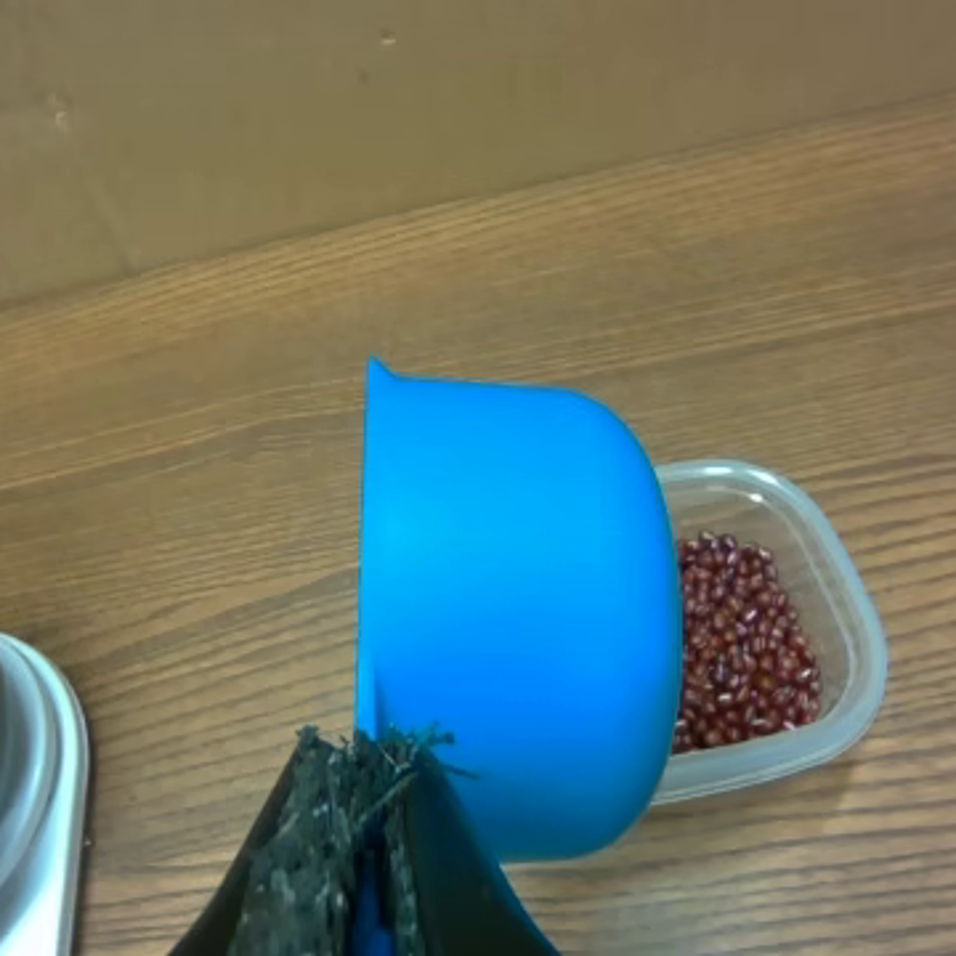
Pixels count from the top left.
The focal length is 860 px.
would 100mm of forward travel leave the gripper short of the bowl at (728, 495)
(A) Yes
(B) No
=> A
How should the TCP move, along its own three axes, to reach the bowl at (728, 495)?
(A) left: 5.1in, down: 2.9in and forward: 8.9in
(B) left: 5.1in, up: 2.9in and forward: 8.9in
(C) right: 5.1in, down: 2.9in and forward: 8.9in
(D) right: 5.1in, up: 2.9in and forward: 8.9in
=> C
